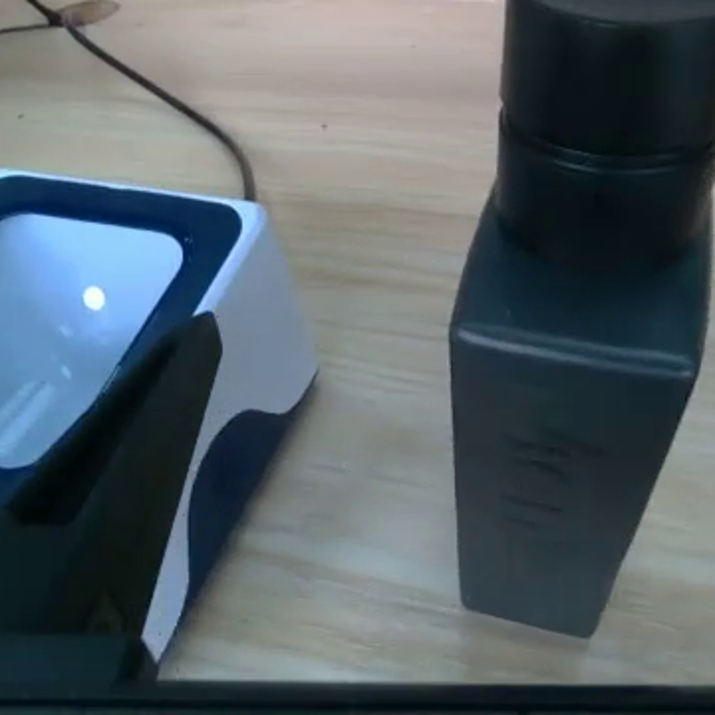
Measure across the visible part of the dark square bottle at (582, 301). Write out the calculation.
Real size ≈ 3.4 cm
Opposite edges: (462, 278), (706, 325)
Size in pixels = √((706 - 462)² + (325 - 278)²) = 248 px
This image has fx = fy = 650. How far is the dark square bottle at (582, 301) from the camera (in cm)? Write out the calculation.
Depth = focal length · real size / size in pixels = 650 · 3.4 / 248 = 8.9 cm
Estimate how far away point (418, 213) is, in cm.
28.7
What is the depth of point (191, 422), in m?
0.109
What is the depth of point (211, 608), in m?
0.172
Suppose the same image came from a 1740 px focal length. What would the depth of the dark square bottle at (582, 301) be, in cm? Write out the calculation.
Depth = focal length · real size / size in pixels = 1740 · 3.4 / 248 = 23.9 cm
